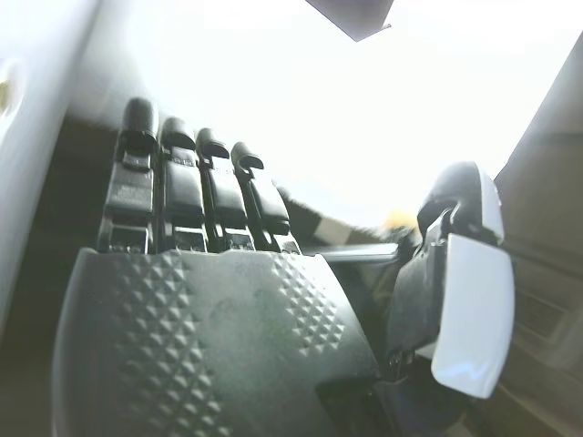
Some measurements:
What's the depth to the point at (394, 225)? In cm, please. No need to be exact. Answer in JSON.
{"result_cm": 46}

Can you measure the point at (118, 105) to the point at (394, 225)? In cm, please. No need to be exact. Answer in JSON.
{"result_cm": 44}

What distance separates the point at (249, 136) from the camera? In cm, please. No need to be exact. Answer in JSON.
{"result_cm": 48}

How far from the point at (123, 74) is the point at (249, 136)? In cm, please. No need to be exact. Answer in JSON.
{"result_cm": 19}

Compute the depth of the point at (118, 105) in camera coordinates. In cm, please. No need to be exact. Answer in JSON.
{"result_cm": 43}

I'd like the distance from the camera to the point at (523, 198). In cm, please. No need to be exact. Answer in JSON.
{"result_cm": 164}

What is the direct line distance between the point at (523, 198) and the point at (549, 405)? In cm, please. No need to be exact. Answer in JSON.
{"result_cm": 107}

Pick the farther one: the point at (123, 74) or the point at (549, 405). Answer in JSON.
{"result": "point at (549, 405)"}

